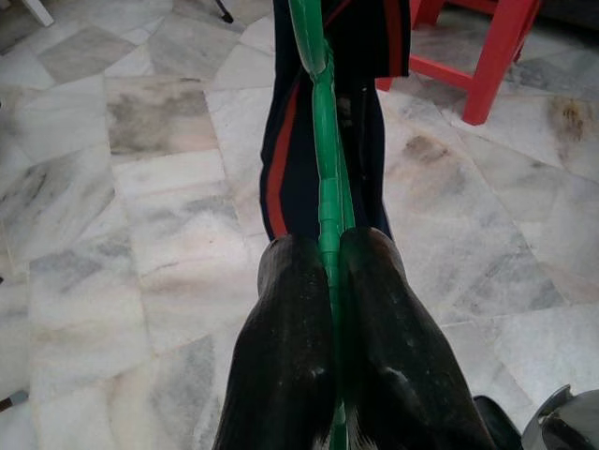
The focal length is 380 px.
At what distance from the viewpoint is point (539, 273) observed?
0.89 metres

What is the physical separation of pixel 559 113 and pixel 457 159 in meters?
0.35

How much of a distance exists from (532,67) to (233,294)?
3.719 ft

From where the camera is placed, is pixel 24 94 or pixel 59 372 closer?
pixel 59 372

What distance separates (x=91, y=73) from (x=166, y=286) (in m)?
0.81

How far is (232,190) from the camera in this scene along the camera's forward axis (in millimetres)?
1004

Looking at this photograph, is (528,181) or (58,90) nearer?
(528,181)

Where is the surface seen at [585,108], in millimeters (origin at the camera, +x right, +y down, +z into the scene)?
(818, -341, 1104)

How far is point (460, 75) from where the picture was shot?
3.301 ft

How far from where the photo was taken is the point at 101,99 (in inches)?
46.37

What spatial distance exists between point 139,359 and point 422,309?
2.973 feet

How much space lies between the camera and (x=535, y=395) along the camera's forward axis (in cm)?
77.5

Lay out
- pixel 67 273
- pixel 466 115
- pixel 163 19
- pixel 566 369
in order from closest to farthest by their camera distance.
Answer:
pixel 566 369 → pixel 67 273 → pixel 466 115 → pixel 163 19

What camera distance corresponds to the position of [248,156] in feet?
3.44

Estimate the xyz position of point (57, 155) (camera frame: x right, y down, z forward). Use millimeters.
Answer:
(-720, -203, 1093)

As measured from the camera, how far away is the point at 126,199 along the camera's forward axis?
1012 millimetres

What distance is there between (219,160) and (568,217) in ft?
3.01

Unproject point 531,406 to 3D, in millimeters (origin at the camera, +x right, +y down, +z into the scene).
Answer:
(458, 367, 766)

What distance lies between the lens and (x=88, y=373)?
2.718 feet

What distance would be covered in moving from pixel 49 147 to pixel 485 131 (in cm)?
127.1

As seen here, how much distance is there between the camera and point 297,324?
60 mm

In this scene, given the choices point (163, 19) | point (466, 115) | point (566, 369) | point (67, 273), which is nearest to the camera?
point (566, 369)

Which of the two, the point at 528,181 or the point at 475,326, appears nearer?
the point at 475,326
